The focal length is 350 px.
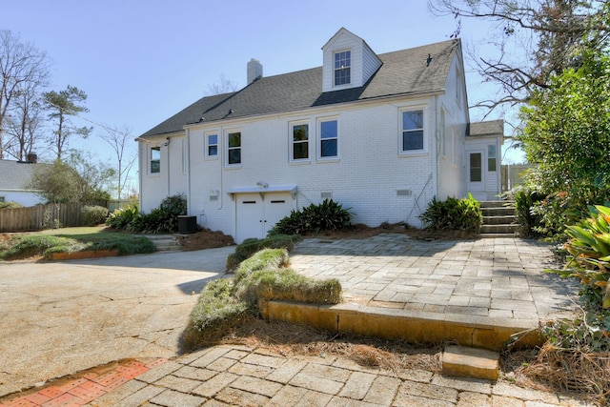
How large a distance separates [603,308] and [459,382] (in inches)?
51.3

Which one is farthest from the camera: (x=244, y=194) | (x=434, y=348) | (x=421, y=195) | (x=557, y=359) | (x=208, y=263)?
(x=244, y=194)

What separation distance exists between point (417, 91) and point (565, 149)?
6.52 meters

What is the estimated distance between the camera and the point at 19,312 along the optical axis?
15.4ft

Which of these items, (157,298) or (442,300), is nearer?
(442,300)

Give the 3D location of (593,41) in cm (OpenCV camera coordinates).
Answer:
(628, -353, 754)

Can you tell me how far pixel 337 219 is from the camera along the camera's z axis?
11359mm

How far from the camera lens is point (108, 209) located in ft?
69.1

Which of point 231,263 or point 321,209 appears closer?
point 231,263

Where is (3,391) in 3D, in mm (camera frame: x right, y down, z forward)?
(-2311, 1438, 2650)

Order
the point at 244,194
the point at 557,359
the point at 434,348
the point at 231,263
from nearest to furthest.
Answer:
1. the point at 557,359
2. the point at 434,348
3. the point at 231,263
4. the point at 244,194

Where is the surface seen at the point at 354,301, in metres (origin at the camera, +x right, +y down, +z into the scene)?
(0.52, 1.04, 3.68)

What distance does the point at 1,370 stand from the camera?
9.87 ft

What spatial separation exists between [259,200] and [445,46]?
377 inches

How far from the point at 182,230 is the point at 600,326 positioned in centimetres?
1390

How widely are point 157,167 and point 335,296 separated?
16309 millimetres

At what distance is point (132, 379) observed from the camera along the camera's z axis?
272cm

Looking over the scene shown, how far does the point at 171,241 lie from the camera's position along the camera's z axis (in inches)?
517

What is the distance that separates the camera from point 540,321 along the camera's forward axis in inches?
110

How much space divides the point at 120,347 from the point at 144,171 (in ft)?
52.8

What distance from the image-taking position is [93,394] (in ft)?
8.36

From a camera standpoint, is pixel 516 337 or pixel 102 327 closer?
pixel 516 337

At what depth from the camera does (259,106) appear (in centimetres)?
1451
